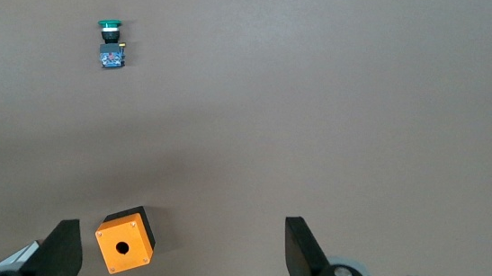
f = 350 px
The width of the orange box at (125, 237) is 8.7 cm.
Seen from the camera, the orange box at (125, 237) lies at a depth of 57.2 cm.
